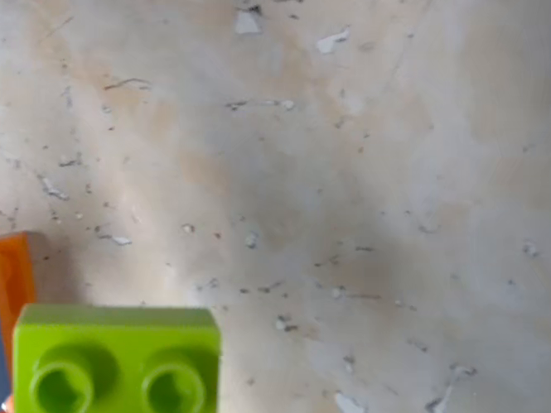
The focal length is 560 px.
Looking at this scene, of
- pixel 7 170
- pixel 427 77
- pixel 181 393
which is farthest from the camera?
pixel 427 77

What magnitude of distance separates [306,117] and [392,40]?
30 millimetres

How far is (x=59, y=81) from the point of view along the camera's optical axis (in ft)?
0.502

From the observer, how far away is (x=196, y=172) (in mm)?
165

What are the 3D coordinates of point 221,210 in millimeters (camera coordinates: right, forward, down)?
(-16, 167, 1)

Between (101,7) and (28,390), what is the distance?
114mm

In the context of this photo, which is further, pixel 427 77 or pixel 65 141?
pixel 427 77

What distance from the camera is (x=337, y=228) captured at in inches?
6.90

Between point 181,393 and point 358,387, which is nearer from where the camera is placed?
point 181,393

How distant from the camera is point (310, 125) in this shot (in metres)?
0.170

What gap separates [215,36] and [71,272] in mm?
77

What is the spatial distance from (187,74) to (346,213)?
0.192 feet

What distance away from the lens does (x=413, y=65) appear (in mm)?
175

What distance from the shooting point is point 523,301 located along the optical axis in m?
0.189

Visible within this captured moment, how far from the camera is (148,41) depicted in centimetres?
15.8

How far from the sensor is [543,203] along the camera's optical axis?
18.6 cm

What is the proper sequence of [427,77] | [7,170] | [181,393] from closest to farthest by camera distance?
[181,393], [7,170], [427,77]

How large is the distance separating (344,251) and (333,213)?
0.011 m

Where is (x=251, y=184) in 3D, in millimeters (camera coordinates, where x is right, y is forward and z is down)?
(-8, 168, -6)

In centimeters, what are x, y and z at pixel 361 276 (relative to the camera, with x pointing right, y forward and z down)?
(2.2, 17.8, 1.9)

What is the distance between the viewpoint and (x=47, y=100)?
153mm

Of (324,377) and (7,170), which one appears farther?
(324,377)
